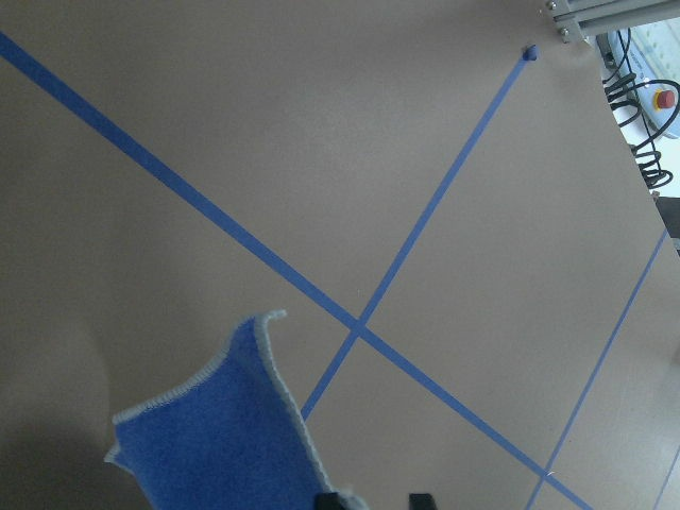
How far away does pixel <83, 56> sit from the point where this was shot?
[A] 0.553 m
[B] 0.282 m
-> B
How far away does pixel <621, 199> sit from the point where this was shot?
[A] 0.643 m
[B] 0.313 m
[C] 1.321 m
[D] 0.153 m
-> A
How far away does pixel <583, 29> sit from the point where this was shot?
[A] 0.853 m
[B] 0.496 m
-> B
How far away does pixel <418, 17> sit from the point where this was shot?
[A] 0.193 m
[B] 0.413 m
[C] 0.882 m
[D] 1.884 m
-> B
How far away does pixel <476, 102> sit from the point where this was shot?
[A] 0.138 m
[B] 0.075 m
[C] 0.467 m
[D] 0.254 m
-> C
